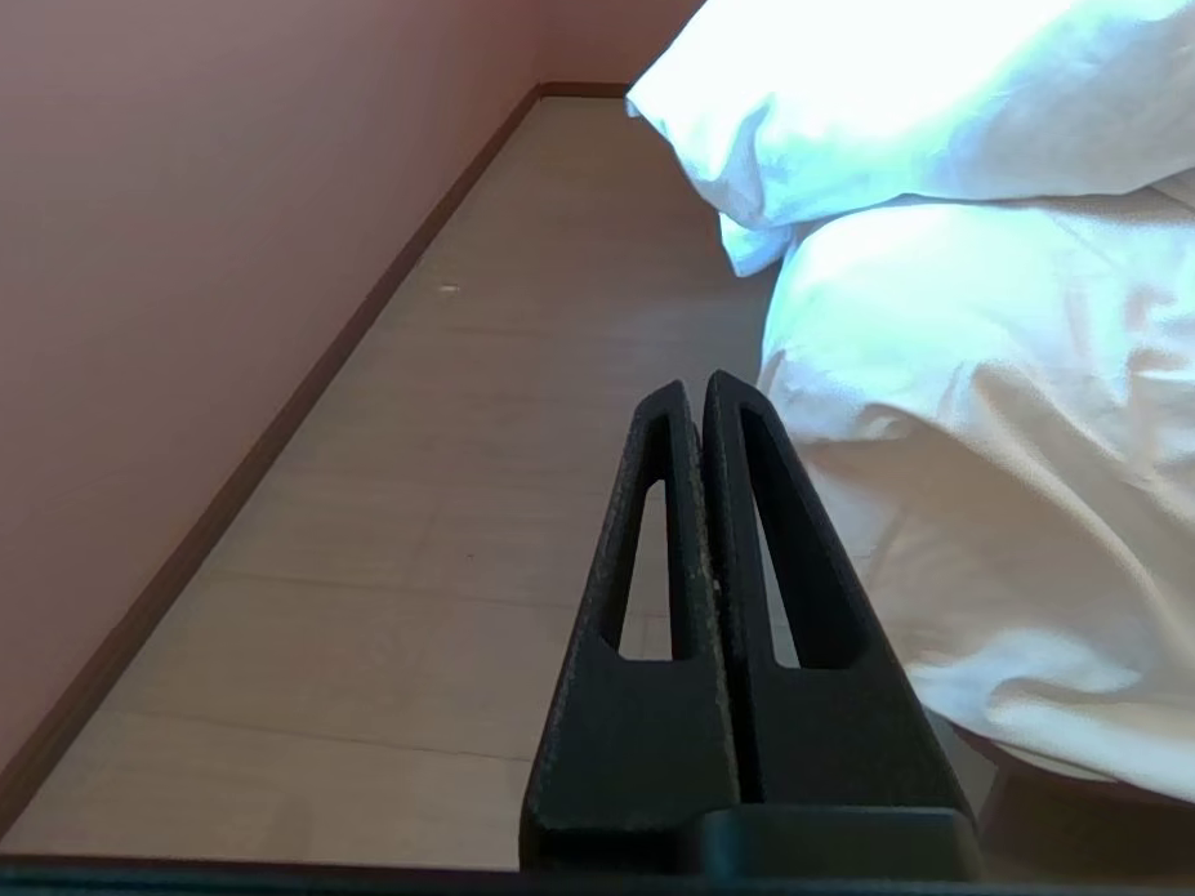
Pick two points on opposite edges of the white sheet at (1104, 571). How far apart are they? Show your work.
Physical span: about 30.9 cm
Opposite edges: (1104, 199), (1104, 775)
Span in the image = 775 - 199 = 576 px
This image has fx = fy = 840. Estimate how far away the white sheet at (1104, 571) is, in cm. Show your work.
Depth = focal length * physical span / span in the image = 840 * 30.9 / 576 = 45.1 cm
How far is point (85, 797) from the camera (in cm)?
78.6
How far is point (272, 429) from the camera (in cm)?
115.4
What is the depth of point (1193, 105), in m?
0.383
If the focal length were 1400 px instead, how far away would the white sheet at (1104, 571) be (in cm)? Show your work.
Depth = focal length * physical span / span in the image = 1400 * 30.9 / 576 = 75.1 cm
